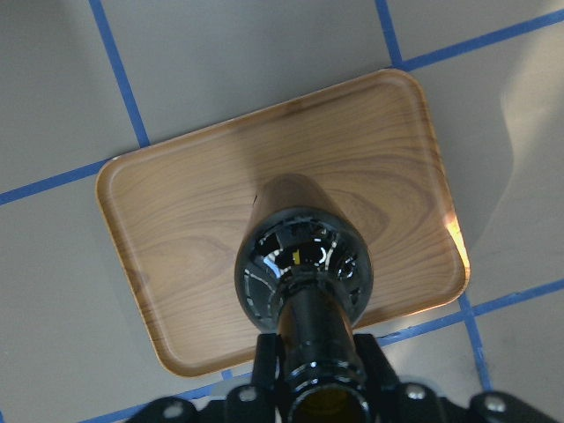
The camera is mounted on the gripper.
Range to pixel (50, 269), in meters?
Around 0.394 meters.
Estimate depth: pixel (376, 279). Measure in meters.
Close to 0.387 meters.
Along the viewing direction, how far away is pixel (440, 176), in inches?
Looks like 14.7 inches.
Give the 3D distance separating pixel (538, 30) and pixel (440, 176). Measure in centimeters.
It comes to 15.6 centimeters.
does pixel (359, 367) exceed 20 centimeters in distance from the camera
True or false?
False
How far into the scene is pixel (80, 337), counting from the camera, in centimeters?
Maybe 40.2 centimeters.
